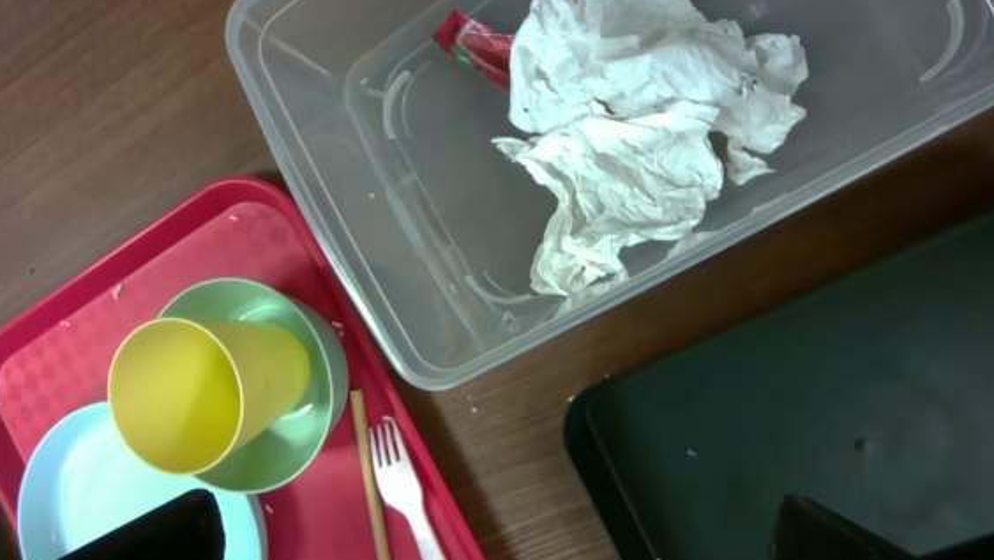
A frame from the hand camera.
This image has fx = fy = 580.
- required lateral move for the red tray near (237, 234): Left
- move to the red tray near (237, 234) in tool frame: Left 16 centimeters, down 3 centimeters and forward 27 centimeters
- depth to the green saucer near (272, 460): 32 centimeters
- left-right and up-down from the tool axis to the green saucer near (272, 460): Left 13 centimeters and down 14 centimeters
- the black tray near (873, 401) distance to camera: 29 centimeters
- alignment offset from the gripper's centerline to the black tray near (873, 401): Right 19 centimeters and down 9 centimeters
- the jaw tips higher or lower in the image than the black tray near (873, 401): Lower
